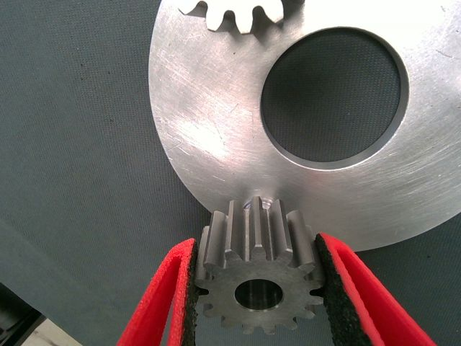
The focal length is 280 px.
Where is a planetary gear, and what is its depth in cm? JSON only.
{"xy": [258, 269], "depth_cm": 8.1}
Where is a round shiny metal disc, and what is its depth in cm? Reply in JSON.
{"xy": [375, 198], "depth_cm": 11.5}
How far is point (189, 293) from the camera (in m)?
0.075
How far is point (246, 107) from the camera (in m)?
0.106
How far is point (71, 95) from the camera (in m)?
0.122
